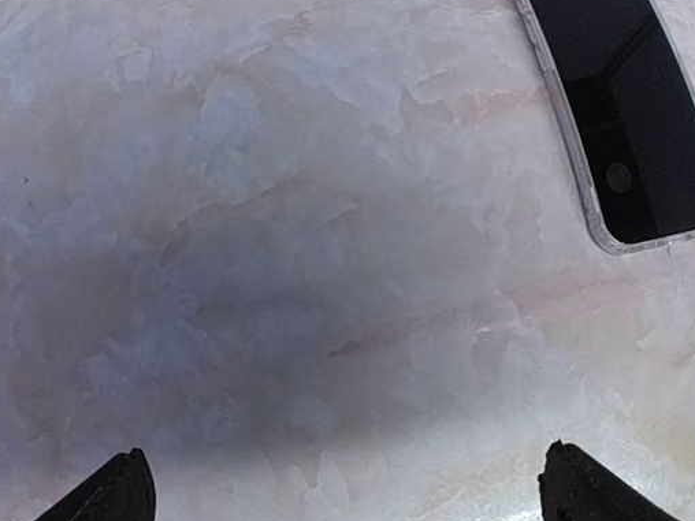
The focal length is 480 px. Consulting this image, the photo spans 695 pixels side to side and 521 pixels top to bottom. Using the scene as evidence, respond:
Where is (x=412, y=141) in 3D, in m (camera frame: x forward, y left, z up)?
(0.181, -0.025, 0.046)

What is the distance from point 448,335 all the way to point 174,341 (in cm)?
10.0

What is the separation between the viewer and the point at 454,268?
174mm

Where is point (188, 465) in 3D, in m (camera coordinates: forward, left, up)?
(0.163, 0.059, -0.077)

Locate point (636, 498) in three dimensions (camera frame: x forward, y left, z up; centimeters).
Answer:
(6.7, -5.0, -4.2)

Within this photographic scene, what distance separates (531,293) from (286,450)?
0.351 feet

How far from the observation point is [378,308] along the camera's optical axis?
0.565ft

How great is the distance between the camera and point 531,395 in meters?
0.167

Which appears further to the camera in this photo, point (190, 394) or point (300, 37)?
point (300, 37)

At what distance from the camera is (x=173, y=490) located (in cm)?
16.2

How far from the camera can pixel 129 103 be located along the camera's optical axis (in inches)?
7.23

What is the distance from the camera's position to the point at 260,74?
7.30 inches

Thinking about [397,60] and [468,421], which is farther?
[397,60]

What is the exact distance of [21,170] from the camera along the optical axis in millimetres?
180

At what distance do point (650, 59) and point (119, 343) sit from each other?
0.845 feet

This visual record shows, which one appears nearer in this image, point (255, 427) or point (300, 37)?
point (255, 427)

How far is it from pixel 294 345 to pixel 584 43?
0.175 metres

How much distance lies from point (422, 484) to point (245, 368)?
0.077 meters

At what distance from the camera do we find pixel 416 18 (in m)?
0.189

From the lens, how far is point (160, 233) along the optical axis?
6.92 inches

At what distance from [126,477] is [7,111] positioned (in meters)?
0.193
